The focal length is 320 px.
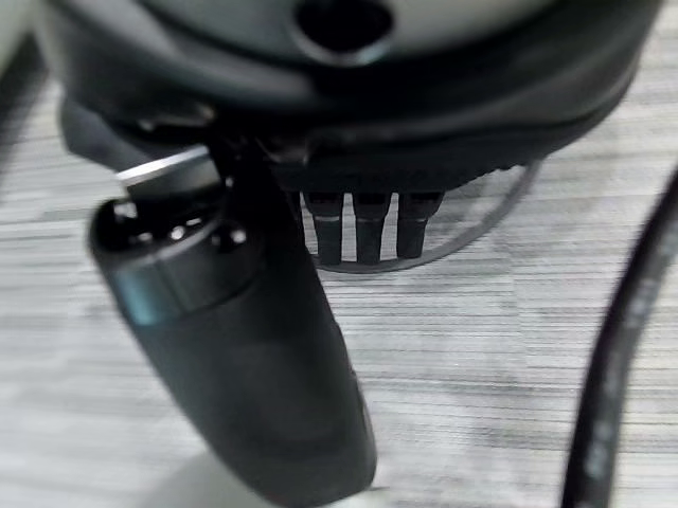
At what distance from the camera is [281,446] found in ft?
0.239

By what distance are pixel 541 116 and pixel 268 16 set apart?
0.176ft

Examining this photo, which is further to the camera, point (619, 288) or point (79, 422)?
point (79, 422)

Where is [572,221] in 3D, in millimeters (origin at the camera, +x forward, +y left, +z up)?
(578, -422, 77)

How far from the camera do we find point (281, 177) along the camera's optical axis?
79mm

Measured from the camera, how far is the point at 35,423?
0.675m

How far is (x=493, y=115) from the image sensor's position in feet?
0.200

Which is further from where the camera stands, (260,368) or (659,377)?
(659,377)

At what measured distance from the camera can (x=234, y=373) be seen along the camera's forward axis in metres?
0.060

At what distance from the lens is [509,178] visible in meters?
0.620

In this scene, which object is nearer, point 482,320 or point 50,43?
point 50,43

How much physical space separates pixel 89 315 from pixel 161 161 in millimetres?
873

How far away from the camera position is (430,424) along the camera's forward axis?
1.754 feet

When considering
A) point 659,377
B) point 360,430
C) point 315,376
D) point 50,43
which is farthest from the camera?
point 659,377

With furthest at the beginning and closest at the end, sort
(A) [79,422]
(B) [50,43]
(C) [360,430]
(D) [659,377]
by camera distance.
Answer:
(A) [79,422] → (D) [659,377] → (C) [360,430] → (B) [50,43]

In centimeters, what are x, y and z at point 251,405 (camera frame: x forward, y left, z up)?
(6.4, 1.8, -2.8)

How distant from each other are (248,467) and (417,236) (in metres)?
0.145

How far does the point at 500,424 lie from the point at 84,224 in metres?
1.017

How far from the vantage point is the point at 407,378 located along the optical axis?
22.18 inches

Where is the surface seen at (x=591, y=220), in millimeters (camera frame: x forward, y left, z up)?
(573, -452, 78)

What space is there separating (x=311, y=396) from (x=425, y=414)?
541 millimetres

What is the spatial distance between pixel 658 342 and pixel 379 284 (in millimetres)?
471

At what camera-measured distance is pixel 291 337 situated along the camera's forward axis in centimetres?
6.4
